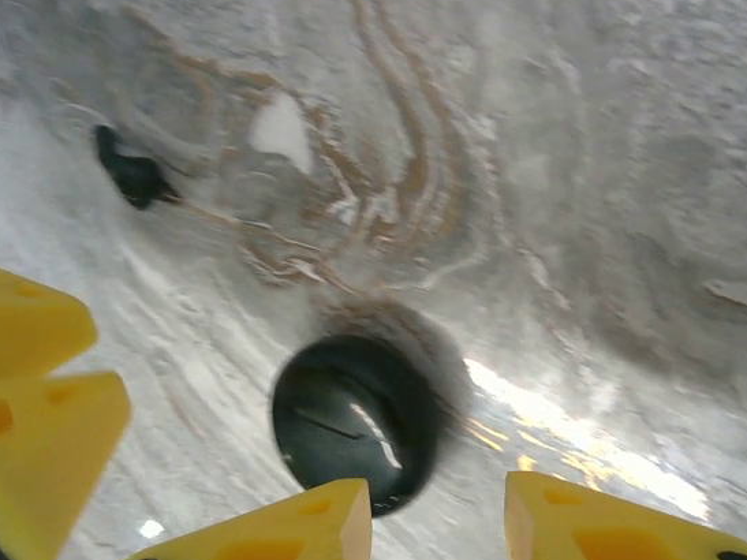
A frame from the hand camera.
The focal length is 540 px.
Gripper needs to go left or right to reach the earbud?
left
fingertips to the case, forward component along the gripper's pointing direction only (inches)? Digits only.
1.3
Camera-to-earbud range (inches)? Digits only.
6.2
In which direction and by how much should the end effector translate sideways to align with the case (inches)? Digits only. Use signs: + is right.
-0.8
In the wrist camera's image, what's the vertical gap between the earbud and the gripper's pointing direction (inches)? Digits only. Count down as positive.
-1.4
